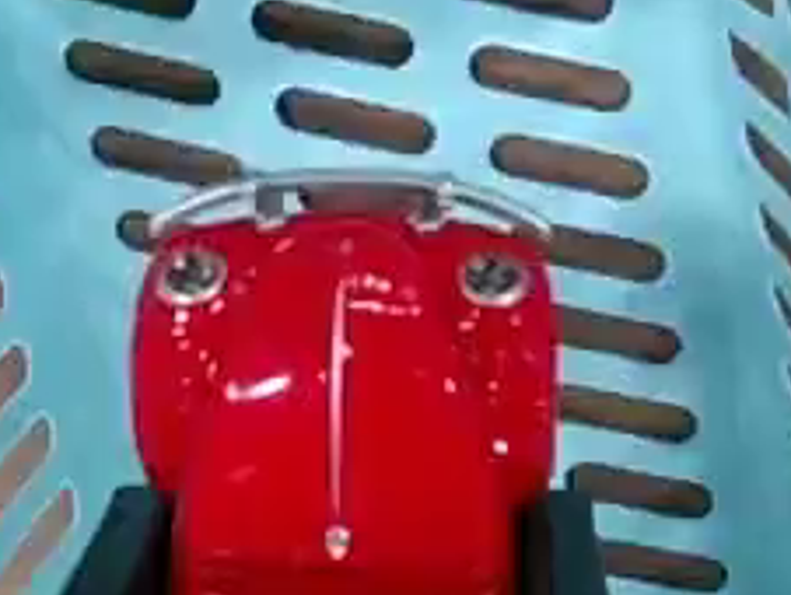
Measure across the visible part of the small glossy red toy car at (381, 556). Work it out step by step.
Real span ~ 3.3 cm
Edge pixels: (173, 556), (516, 556)
Apparent span = 516 - 173 = 343 px
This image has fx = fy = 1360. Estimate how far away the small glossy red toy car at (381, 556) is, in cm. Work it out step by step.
Distance = focal length * real span / apparent span = 1360 * 3.3 / 343 = 13.1 cm
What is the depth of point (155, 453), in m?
0.143
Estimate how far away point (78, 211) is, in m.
0.334
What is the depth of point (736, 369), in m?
0.332
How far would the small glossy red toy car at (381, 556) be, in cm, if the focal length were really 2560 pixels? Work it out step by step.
Distance = focal length * real span / apparent span = 2560 * 3.3 / 343 = 24.6 cm
